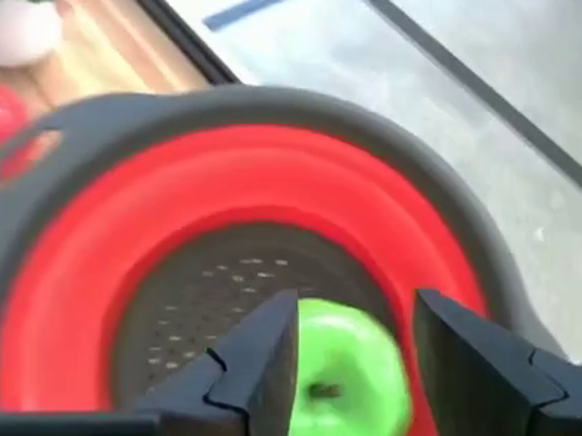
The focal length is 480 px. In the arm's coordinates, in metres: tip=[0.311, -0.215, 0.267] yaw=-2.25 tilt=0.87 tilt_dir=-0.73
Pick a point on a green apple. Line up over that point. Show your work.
Green apple: at (326, 399)
Going straight down, the gripper lands at: (337, 378)
Gap right in the picture ~ -0.004 m
Gap up in the picture ~ -0.007 m
Picture right, in the arm's axes = (cos(yaw), sin(yaw)) = (cos(-2.25), sin(-2.25)) = (-0.628, -0.778)
Picture up, in the arm's axes = (-sin(yaw), cos(yaw)) = (0.778, -0.628)
Move = gap right * picture right + gap up * picture up = -0.004 * (-0.628, -0.778) + (-0.007) * (0.778, -0.628) = (-0.003, 0.008) m
New position = tip + move = (0.311, -0.215) + (-0.003, 0.008) = (0.308, -0.207) m
Distance to move = sqrt((-0.003)**2 + 0.008**2) = 0.009 m
Lined up already (within 0.02 m)? 0.009 < 0.02, so yes
